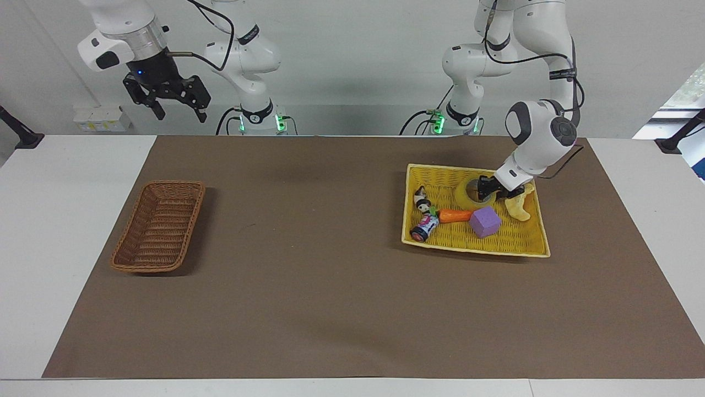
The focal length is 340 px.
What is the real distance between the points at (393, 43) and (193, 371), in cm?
152.8
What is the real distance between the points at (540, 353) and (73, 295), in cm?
119.0
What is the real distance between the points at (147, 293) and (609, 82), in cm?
231.3
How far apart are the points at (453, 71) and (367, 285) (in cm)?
76.1
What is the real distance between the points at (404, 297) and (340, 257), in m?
0.207
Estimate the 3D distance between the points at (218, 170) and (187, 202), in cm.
15.5
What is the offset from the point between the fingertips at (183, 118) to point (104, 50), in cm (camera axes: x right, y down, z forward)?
-2.3, -5.8, -19.4
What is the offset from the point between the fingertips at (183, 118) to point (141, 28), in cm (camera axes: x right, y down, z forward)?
3.1, -9.3, -19.1
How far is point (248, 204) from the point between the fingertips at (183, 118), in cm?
39.8
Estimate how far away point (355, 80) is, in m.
1.776
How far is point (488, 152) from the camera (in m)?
1.201
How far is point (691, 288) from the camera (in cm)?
93.0
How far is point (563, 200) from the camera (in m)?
1.083
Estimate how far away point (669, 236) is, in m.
1.024
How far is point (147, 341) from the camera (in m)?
0.821
